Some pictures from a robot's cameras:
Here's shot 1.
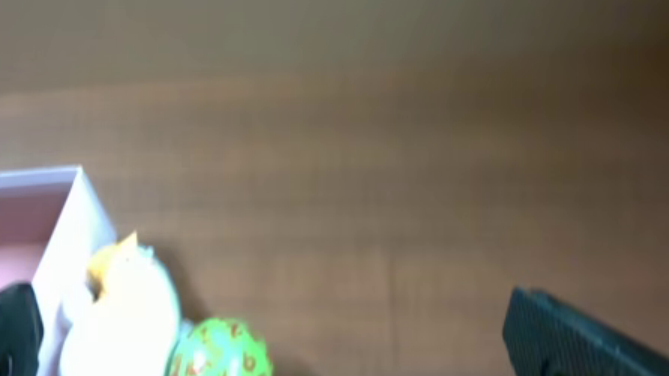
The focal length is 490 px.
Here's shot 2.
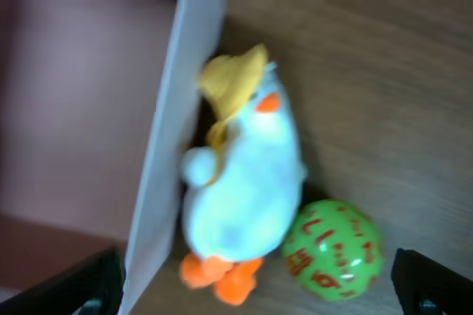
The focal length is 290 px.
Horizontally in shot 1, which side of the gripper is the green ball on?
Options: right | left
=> left
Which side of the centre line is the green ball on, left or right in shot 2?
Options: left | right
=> right
